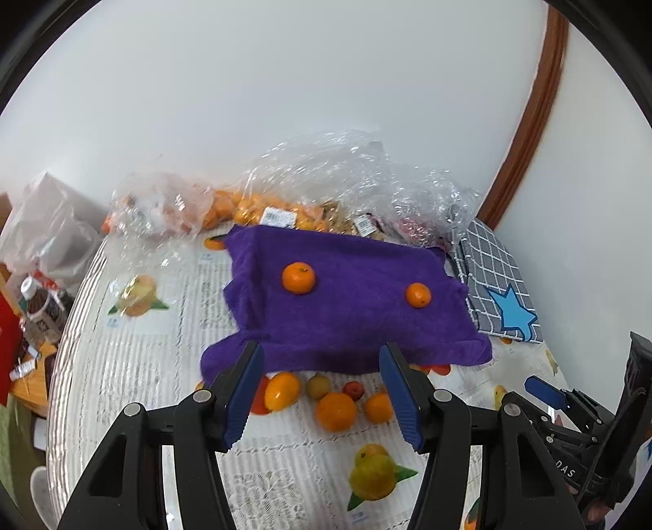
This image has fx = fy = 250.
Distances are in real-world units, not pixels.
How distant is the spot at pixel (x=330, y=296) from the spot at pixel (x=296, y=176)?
23.7 cm.
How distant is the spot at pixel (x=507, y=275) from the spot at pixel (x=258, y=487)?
62.4 cm.
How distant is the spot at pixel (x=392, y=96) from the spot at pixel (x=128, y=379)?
62.7 cm.
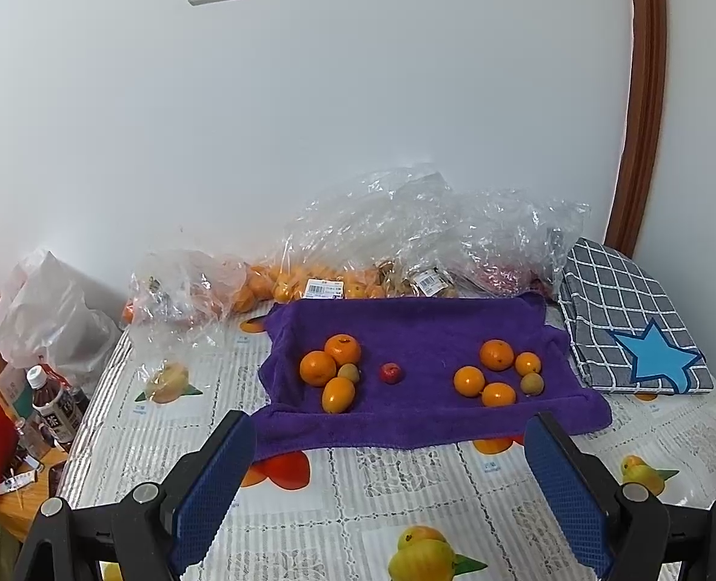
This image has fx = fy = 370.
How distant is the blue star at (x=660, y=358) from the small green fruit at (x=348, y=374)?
43.8 cm.
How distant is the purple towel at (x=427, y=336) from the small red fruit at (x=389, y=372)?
10.3 cm.
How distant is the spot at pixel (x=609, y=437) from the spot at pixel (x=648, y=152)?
61.5 cm.
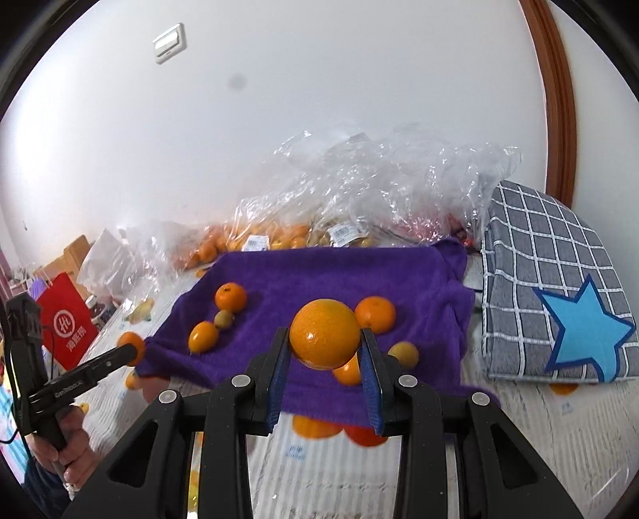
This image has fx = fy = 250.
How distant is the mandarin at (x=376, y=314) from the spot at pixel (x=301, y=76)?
42.6 cm.
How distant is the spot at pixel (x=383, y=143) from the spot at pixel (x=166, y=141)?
49.5 cm.
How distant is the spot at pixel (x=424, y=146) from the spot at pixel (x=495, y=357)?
24.9 cm.
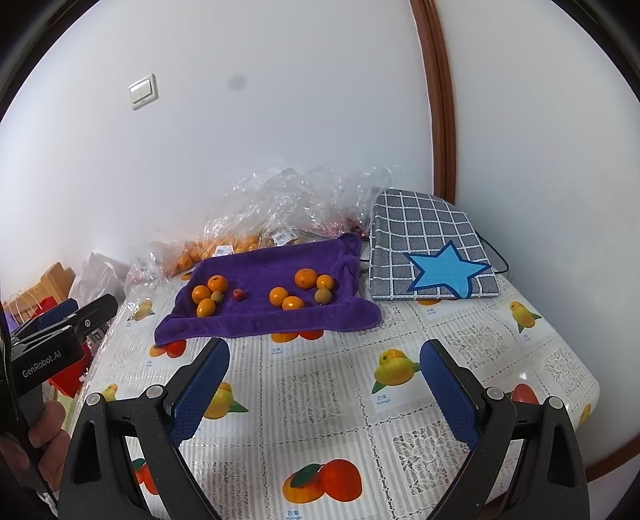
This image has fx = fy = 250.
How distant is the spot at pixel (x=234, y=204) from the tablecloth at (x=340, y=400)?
53.3 cm.
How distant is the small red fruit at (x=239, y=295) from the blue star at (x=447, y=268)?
38.9 cm.
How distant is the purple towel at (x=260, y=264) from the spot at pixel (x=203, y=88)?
49.8 cm.
